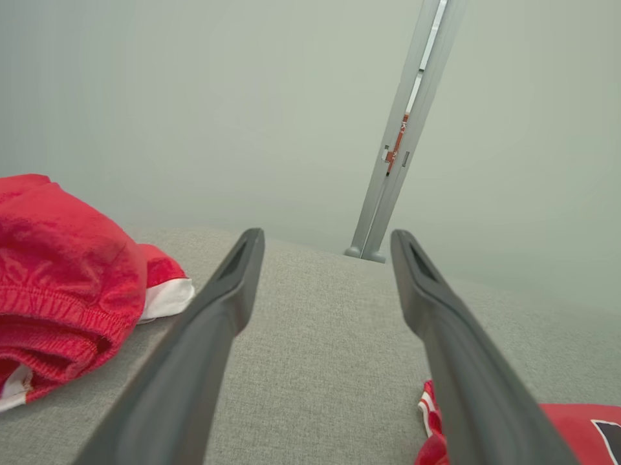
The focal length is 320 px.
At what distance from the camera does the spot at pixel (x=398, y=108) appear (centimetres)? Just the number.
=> 66.6
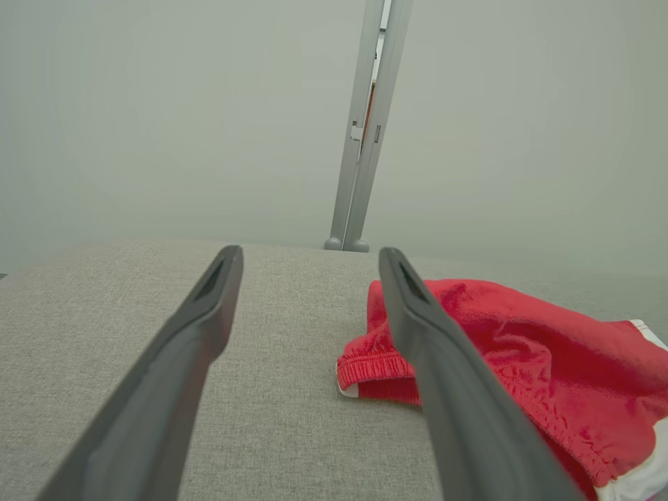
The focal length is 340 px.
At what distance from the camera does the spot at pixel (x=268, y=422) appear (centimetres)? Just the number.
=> 23.5
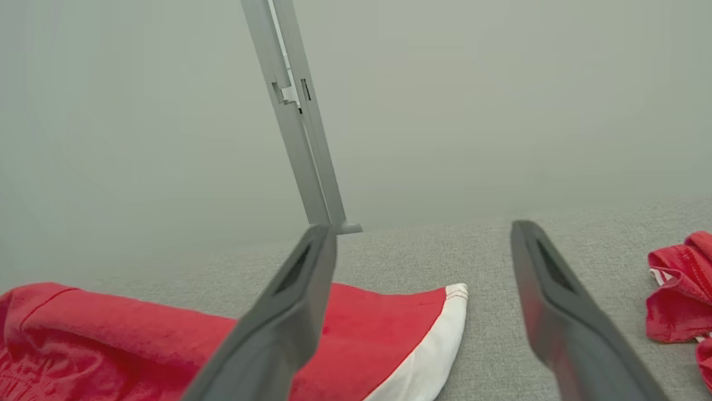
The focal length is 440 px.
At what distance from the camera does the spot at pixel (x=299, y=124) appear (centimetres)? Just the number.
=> 76.9
